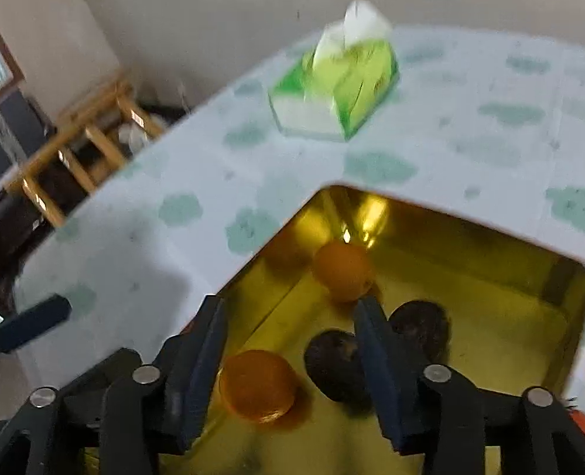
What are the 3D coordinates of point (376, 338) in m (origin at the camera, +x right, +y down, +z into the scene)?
(0.023, 0.028, 0.096)

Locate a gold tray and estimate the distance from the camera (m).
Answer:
[515,283], 0.179 m

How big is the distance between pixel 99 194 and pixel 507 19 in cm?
81.0

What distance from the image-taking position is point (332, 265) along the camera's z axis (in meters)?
0.213

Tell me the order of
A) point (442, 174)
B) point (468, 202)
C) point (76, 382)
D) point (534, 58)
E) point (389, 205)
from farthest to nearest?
point (534, 58) > point (442, 174) > point (468, 202) > point (389, 205) > point (76, 382)

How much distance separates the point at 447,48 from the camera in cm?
42.2

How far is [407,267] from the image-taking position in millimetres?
224

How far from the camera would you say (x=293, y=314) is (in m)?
0.231

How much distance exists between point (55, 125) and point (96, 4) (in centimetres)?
93.2

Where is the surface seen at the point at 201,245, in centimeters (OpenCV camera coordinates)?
(-8.0, 0.8, 31.2)

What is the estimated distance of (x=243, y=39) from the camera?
3.880 feet

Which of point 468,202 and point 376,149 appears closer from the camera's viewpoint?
point 468,202

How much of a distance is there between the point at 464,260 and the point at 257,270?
12.4 centimetres

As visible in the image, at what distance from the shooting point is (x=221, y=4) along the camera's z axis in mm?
1111

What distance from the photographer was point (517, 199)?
22.8cm

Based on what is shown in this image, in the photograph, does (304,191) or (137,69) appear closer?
(304,191)

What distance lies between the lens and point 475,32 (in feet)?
1.439

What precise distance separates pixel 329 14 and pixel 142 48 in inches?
59.59
